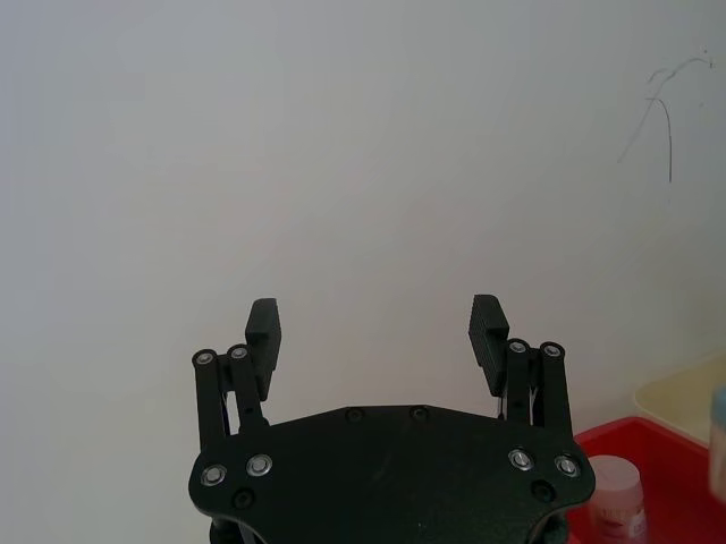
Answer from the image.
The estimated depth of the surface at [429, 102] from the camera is 0.46 m.
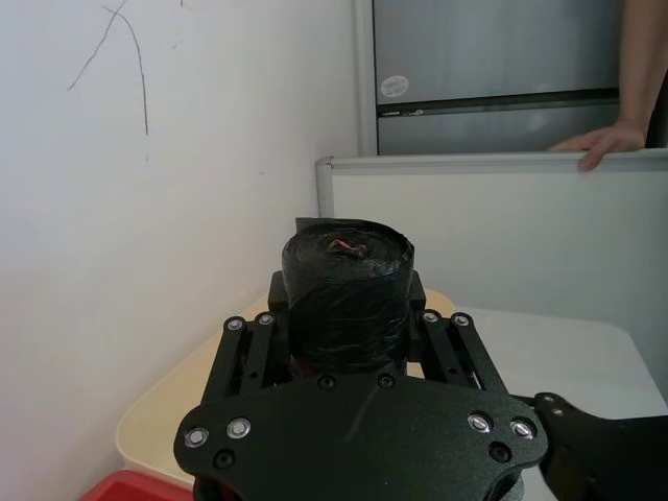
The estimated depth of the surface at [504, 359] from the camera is 0.62 m.
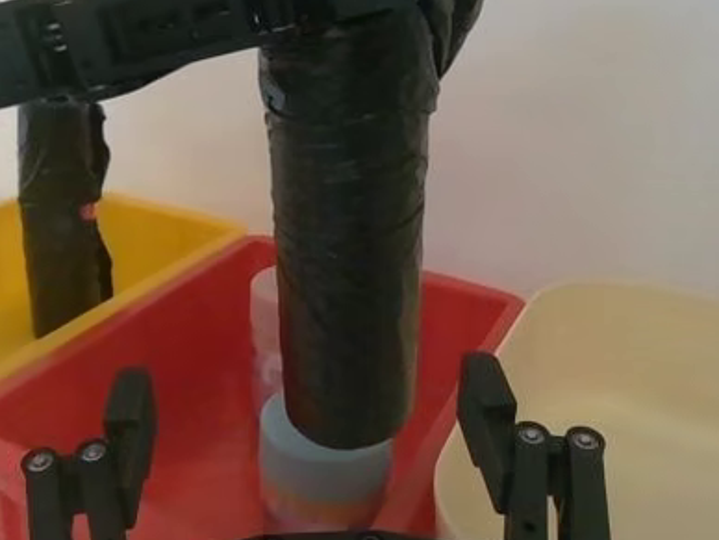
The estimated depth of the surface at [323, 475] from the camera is 0.25 m.
